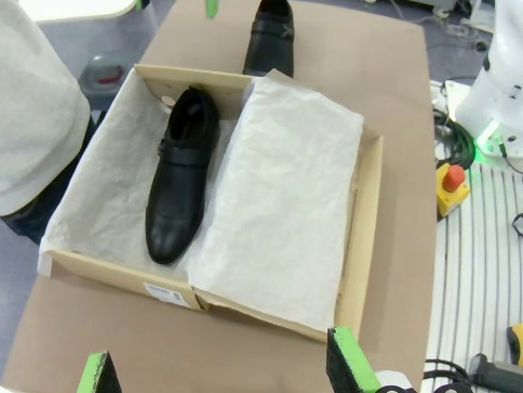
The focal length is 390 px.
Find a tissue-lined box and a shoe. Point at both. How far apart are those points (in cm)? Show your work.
Tissue-lined box: pixel (95, 234), depth ~ 60.1 cm
Shoe: pixel (176, 196), depth ~ 56.9 cm
Offset across the image ~ 14.6 cm
Depth offset = 60.1 - 56.9 = 3.2 cm
Distance = sqrt(offset across the image**2 + depth offset**2) = sqrt(14.6**2 + 3.2**2) = 14.9 cm
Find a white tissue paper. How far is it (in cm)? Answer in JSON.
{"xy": [270, 256], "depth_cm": 49.3}
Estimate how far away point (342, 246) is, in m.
0.551
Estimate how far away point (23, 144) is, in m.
0.642
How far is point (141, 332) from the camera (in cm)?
54.4
